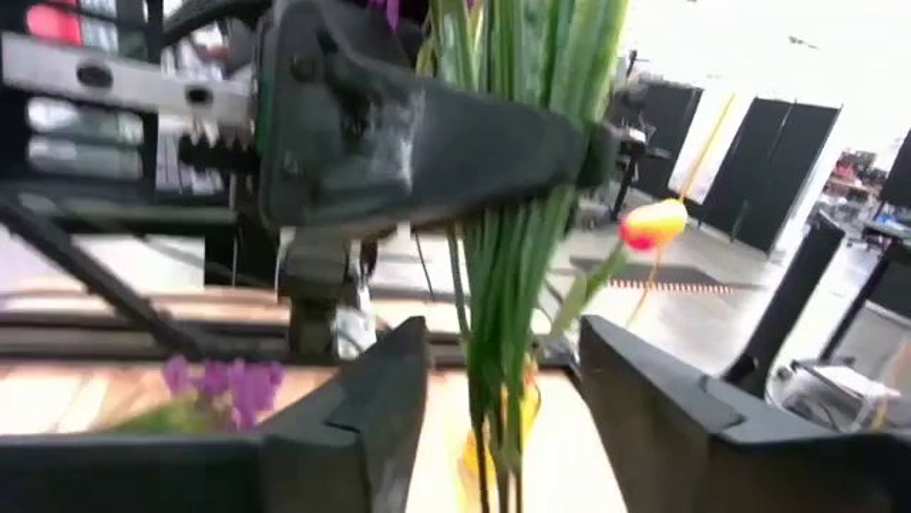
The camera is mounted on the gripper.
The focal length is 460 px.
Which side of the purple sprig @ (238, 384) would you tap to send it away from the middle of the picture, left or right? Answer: Right.
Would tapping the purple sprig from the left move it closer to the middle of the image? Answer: Yes.
